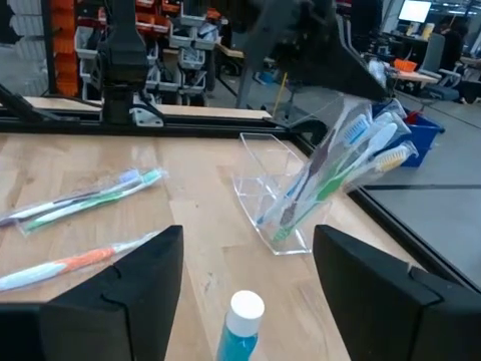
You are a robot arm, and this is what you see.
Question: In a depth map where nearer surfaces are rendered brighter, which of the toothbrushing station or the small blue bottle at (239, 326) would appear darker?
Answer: The toothbrushing station.

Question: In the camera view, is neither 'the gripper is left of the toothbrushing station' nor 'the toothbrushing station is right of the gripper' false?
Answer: Yes.

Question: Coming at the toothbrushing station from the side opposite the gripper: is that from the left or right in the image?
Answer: Right.

